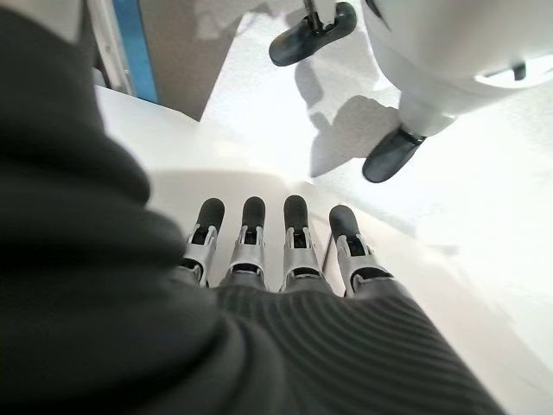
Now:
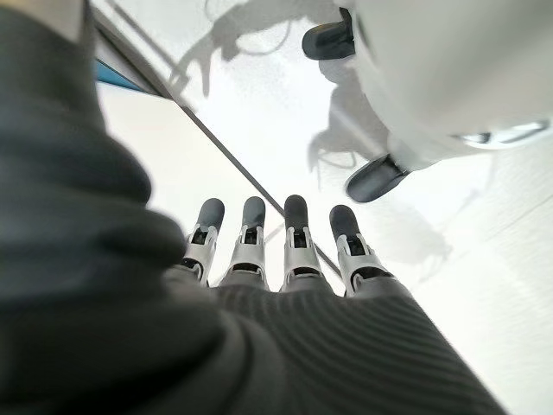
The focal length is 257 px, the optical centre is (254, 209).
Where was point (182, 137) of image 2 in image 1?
[191, 130]
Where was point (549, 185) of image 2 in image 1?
out of view
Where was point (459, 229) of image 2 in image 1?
[518, 155]
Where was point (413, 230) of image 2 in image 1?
[468, 171]
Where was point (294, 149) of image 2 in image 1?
[309, 123]
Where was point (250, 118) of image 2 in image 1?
[254, 105]
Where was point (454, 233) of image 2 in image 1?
[514, 161]
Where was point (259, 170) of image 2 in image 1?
[277, 157]
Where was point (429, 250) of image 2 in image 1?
[493, 188]
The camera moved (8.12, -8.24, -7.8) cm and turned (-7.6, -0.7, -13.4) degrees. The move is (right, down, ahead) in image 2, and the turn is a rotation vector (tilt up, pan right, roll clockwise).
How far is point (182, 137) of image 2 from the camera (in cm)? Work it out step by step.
In image 1: (191, 130)
Lens distortion: small
Without the rotation = (191, 130) rotated by (7.6, 0.7, 13.4) degrees = (216, 78)
Shift in y = 78 - 137 = -59 px
Pixels from centre = 78 - 209 = -131 px
Depth = (focal length × move down - pixels from centre × move ahead) / shift = (257 × (-8.24) - (-131) × (-7.8)) / (-59) = (-2117.68 - 1021.8) / (-59) = -3139.48 / (-59) = 53.2 cm
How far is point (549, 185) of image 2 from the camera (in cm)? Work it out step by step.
In image 1: out of view, so can't triangulate
Depth by eye ≈ 44.0 cm
